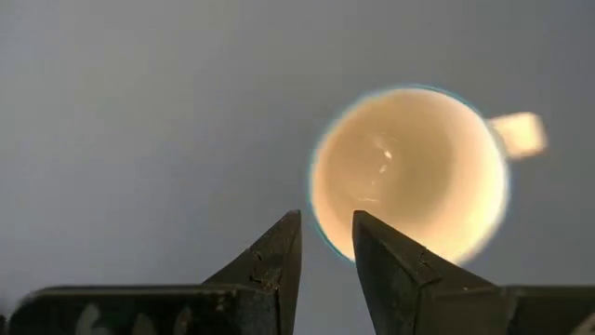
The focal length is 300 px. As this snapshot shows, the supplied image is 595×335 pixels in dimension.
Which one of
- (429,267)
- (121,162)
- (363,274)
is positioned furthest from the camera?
(121,162)

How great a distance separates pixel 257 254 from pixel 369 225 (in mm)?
37

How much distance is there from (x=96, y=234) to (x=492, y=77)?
0.35m

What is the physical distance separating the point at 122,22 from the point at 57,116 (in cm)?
10.2

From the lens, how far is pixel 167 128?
25.2 cm

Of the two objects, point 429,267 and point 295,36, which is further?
point 295,36

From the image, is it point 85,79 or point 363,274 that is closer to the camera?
point 363,274

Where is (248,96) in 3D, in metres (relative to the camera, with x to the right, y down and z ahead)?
(-0.041, -0.059, 0.241)

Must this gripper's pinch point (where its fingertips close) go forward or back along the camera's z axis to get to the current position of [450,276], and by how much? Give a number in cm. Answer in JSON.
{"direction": "back", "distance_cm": 4.8}

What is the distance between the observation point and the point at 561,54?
0.692ft

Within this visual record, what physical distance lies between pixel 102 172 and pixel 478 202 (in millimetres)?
285

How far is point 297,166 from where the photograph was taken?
0.24 m

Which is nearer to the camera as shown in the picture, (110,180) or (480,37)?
(480,37)

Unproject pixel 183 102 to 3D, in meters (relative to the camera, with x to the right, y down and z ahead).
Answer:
(-0.096, -0.056, 0.248)

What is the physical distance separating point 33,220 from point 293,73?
27.4 cm

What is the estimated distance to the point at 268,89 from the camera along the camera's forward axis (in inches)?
9.39

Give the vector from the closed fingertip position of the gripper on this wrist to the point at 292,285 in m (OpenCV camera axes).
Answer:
(-0.012, 0.012, -0.028)

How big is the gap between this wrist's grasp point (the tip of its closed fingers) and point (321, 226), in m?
0.02

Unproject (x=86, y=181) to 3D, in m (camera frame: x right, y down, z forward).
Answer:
(-0.190, 0.010, 0.266)

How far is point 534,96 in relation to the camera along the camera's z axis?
0.21 meters

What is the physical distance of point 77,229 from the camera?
10.68 inches

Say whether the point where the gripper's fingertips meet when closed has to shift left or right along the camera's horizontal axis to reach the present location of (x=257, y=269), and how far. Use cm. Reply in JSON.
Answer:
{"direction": "left", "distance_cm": 1.9}

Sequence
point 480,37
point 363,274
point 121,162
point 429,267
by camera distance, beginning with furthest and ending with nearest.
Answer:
point 121,162 > point 480,37 > point 363,274 > point 429,267

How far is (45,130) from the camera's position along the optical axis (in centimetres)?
26.6

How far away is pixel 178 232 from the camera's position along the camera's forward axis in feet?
0.85

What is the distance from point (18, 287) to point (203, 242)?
19.4 cm

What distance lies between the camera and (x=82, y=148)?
263 millimetres
